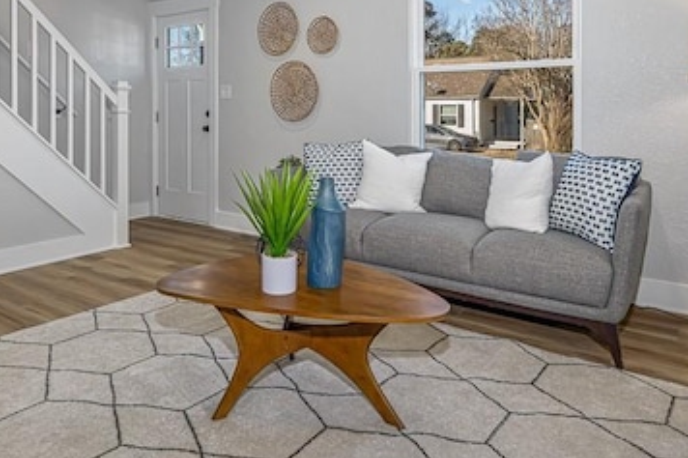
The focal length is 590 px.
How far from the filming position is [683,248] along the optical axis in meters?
3.34

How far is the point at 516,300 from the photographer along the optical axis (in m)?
2.88

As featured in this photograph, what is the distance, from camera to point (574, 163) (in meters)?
3.05

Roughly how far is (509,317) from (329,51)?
2439mm

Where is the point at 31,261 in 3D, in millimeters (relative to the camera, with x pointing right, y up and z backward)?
(-2127, -211, -4064)

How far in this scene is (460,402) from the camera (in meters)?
2.30

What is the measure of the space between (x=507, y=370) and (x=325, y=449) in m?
0.97

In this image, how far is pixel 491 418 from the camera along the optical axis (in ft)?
7.19

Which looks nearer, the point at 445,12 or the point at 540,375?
the point at 540,375

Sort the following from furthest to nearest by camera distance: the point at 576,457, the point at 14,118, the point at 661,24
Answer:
the point at 14,118 → the point at 661,24 → the point at 576,457

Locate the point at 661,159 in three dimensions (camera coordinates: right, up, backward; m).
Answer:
(1.76, 0.40, -3.31)

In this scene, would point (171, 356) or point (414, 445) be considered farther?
point (171, 356)

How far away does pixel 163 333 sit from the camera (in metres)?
2.90

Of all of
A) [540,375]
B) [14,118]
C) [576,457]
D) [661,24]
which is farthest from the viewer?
[14,118]

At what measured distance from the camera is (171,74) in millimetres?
5715

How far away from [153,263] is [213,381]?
1.99 meters

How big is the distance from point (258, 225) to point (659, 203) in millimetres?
2430

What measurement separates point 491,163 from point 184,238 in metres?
2.74

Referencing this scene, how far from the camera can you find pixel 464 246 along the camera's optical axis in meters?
3.02

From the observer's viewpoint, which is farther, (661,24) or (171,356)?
(661,24)

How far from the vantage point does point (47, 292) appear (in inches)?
138

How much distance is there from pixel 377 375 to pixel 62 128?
3.90 metres

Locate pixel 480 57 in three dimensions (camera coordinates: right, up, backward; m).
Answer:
(0.92, 1.17, -3.92)
